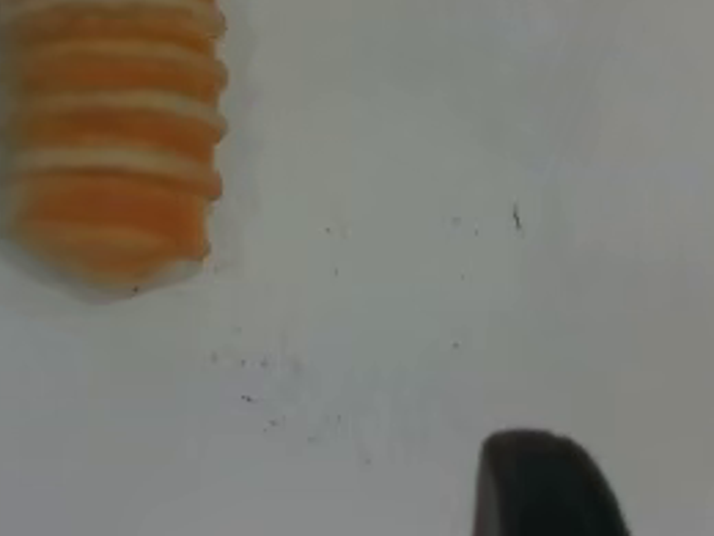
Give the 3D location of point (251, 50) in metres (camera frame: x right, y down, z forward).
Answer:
(-0.029, -0.060, 0.464)

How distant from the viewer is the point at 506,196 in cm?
46.2

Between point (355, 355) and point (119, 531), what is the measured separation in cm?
7.6

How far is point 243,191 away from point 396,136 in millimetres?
46

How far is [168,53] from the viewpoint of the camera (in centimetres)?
41.0

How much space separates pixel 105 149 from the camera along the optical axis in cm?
39.7

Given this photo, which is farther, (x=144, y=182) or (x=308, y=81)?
(x=308, y=81)

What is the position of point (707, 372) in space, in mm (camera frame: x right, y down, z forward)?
(90, 27, 454)

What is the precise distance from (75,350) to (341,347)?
0.069 m

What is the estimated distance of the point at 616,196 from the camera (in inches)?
18.38

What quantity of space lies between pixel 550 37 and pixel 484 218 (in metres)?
0.060

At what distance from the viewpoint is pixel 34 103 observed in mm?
401

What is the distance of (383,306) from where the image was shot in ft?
1.462

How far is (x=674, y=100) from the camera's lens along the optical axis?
0.480 meters

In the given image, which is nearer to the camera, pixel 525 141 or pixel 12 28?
pixel 12 28

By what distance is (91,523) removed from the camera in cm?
41.4

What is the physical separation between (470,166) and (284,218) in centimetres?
5.4

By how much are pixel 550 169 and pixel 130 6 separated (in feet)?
0.422

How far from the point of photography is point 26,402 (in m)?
0.422

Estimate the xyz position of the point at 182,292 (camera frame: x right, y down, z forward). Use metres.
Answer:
(-0.045, 0.007, 0.438)
